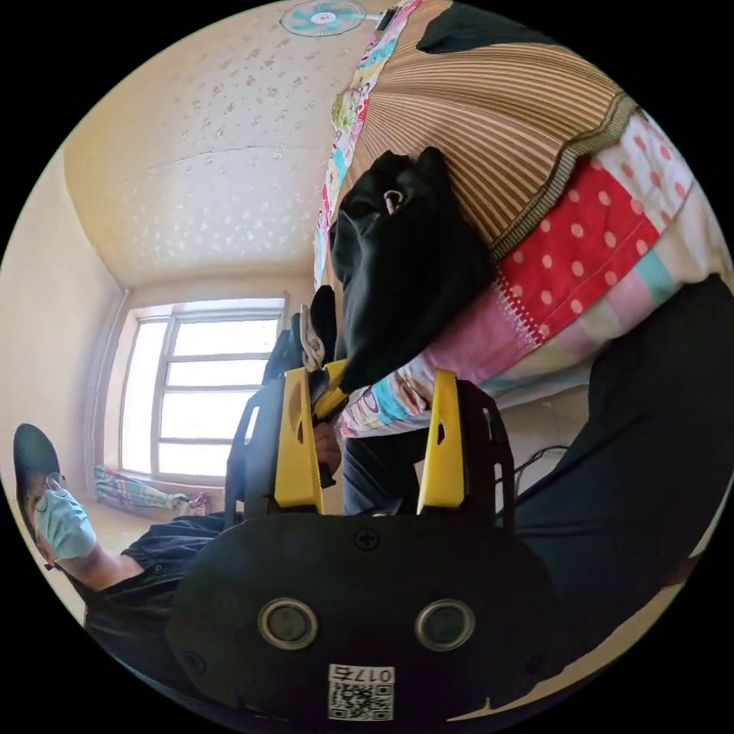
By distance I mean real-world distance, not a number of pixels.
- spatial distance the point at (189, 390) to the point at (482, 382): 2.240 m
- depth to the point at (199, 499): 1.197 m
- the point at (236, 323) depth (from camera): 1.935 m
